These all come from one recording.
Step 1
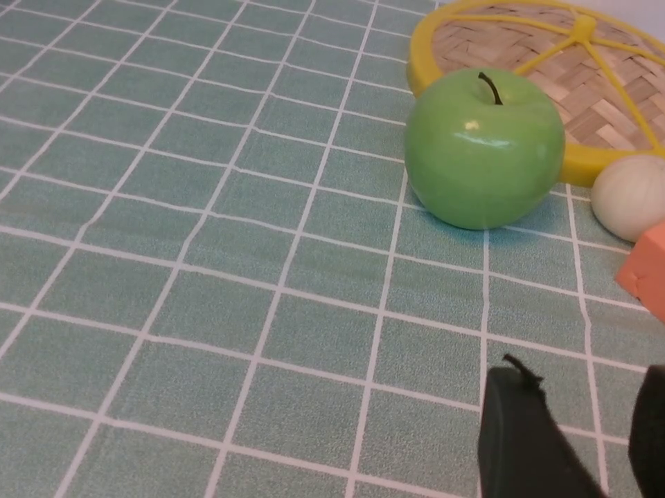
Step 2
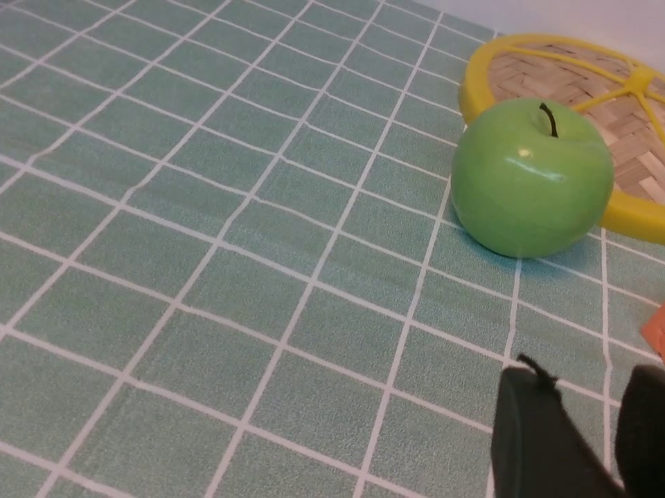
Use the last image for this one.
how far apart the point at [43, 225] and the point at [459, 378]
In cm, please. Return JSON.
{"answer_cm": 18.9}

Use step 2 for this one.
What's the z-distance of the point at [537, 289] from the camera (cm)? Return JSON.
{"answer_cm": 32.0}

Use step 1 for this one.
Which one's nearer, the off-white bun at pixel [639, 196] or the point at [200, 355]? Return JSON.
{"answer": "point at [200, 355]"}

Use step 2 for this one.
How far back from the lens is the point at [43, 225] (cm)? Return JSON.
{"answer_cm": 26.9}

